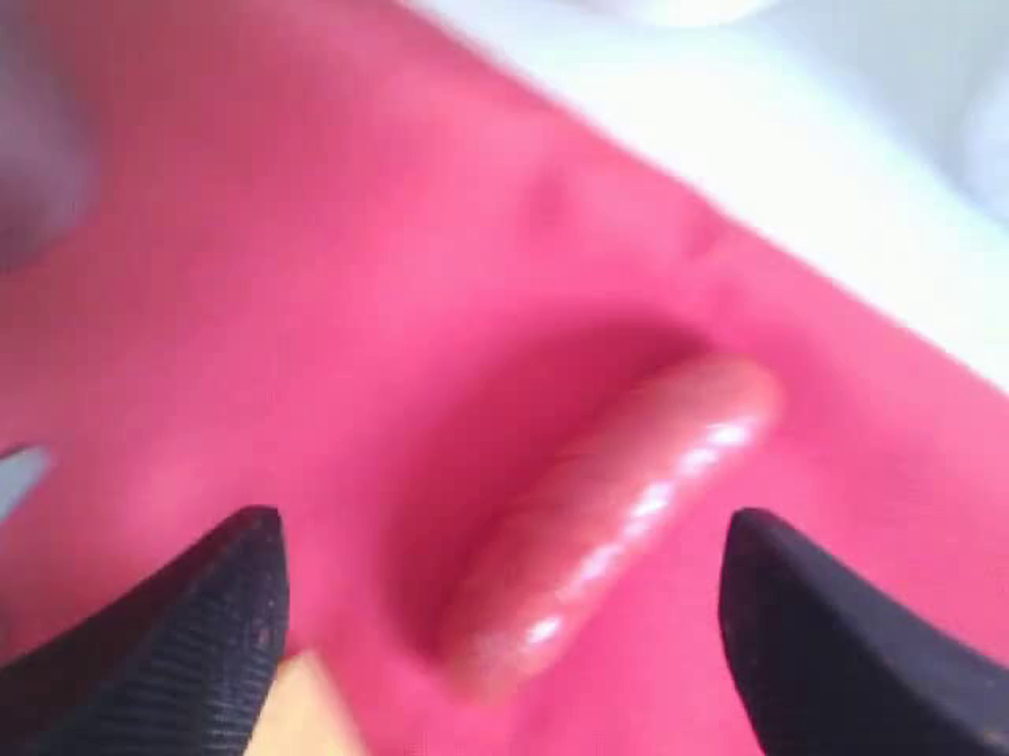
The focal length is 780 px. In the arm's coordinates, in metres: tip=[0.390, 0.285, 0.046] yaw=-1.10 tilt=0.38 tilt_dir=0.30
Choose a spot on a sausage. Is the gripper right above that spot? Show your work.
Sausage: pixel (609, 511)
Where the gripper would land: (484, 494)
Offset right in the image ~ 0.025 m
Offset up in the image ~ 0.000 m
Image right, in the arm's axes = (cos(yaw), sin(yaw)) = (cos(-1.10), sin(-1.10)) = (0.454, -0.891)
Image up, in the arm's axes = (-sin(yaw), cos(yaw)) = (0.891, 0.454)
Move = offset right * image right + offset up * image up = 0.025 * (0.454, -0.891) + 0.000 * (0.891, 0.454) = (0.011, -0.022) m
New position = tip + move = (0.390, 0.285) + (0.011, -0.022) = (0.401, 0.263) m
Length of the move = sqrt(0.011**2 + (-0.022)**2) = 0.025 m
Lined up (within 0.02 m)? 0.025 >= 0.02, so no
